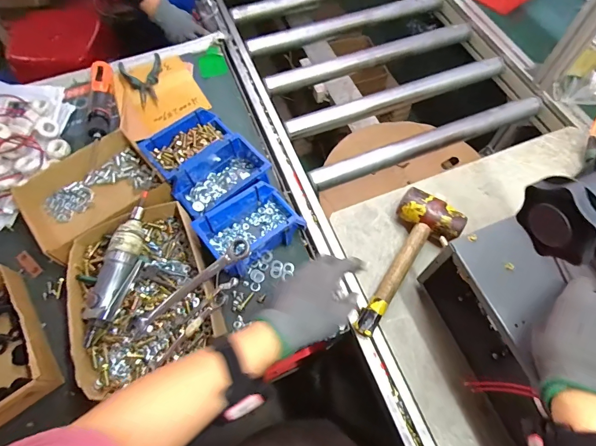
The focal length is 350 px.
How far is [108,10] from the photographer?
1394 millimetres

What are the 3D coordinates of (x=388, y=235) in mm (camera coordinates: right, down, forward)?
(169, 23, 633)

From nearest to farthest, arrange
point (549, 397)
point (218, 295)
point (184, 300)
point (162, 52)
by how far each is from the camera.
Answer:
point (549, 397)
point (218, 295)
point (184, 300)
point (162, 52)

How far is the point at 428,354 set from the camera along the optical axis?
539mm

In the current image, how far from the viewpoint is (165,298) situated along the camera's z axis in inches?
21.57

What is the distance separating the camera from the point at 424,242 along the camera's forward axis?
586 millimetres

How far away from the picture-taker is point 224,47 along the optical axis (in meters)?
0.841

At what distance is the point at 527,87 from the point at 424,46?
27.9 cm

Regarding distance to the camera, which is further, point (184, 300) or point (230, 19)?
point (230, 19)

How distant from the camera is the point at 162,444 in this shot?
1.045ft

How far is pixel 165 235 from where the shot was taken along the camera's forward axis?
598 millimetres

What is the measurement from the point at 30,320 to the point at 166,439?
0.356m

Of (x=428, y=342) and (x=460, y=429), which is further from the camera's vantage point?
(x=428, y=342)

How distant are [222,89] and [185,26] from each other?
0.798 feet

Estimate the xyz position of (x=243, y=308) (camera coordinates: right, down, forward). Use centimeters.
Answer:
(-8.5, 13.7, 56.3)

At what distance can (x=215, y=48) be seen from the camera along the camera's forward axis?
2.707 ft

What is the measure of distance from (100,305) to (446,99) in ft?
5.057

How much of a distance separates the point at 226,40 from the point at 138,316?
0.674m

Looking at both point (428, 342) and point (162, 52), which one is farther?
point (162, 52)

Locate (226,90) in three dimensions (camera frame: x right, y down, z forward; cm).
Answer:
(-15.4, -29.0, 76.6)

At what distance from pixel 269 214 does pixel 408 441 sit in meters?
0.410

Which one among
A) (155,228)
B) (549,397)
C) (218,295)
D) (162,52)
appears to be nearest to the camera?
(549,397)

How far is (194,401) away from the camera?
0.338 meters
